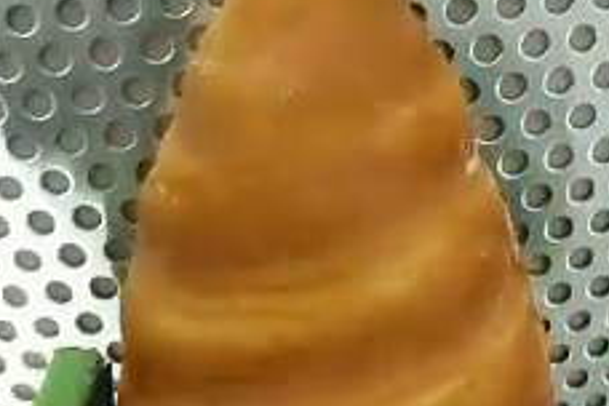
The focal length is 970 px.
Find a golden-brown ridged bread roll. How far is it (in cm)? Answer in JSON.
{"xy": [335, 393], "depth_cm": 12.5}
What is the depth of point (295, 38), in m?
0.124
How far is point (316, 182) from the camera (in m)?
0.124
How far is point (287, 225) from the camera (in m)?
0.124
